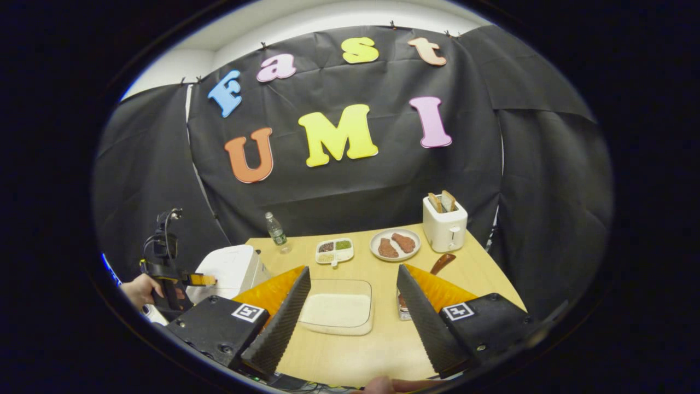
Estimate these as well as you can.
Estimate the camera's range to the point at (482, 114). [mm]
roughly 652 mm
Relative to the camera, is the point at (326, 264) nearer than the point at (410, 123)? Answer yes or no.
yes
From the viewpoint of this shot, is the point at (500, 185) under 600 mm away? Answer yes or no.
no
Guess how far the point at (272, 181) is from the lens. [mm]
roughly 858 mm
